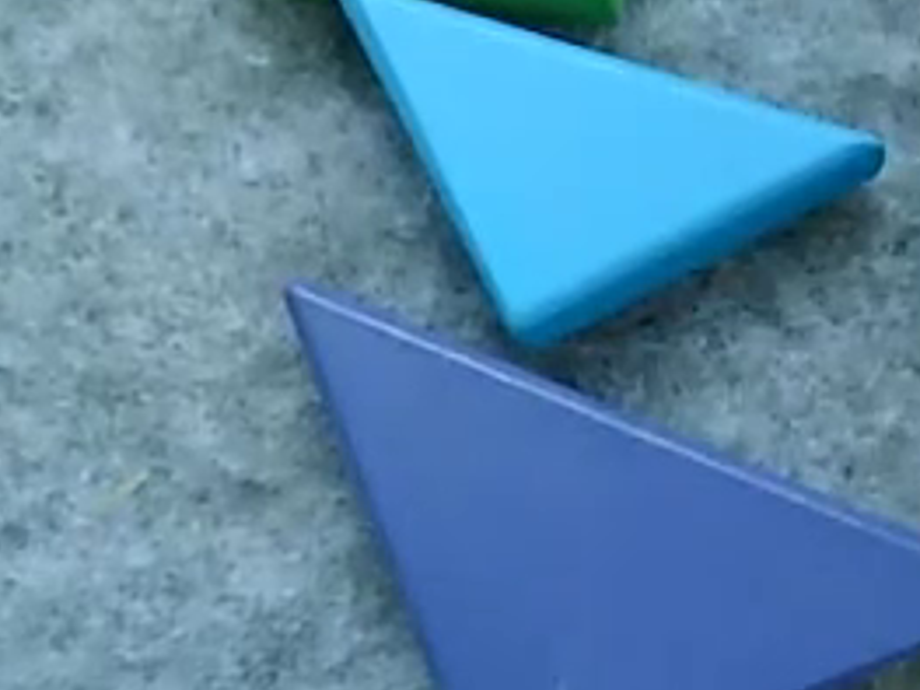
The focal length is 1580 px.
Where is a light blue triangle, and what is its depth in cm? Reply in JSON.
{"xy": [589, 180], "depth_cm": 12.7}
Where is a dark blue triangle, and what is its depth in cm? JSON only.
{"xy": [603, 558], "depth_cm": 12.4}
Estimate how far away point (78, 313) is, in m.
0.137
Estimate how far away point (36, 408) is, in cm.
13.7
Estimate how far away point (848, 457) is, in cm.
13.3
